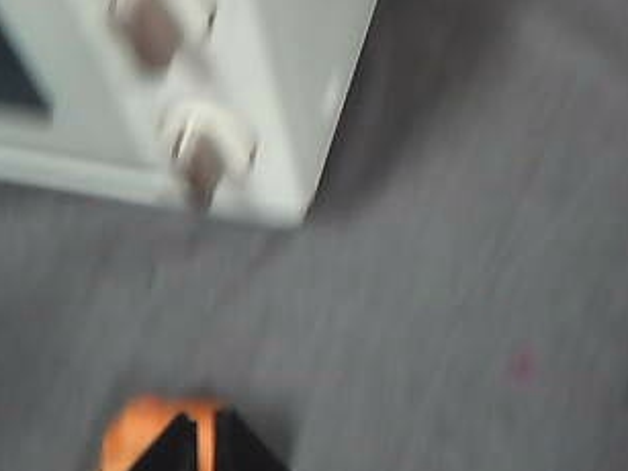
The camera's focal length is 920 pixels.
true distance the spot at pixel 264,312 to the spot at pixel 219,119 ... 10.0 centimeters.
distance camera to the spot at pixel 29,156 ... 39.4 centimeters.
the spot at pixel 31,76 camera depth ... 33.4 centimeters.
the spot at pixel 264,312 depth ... 38.8 centimeters.
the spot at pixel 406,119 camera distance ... 43.2 centimeters.
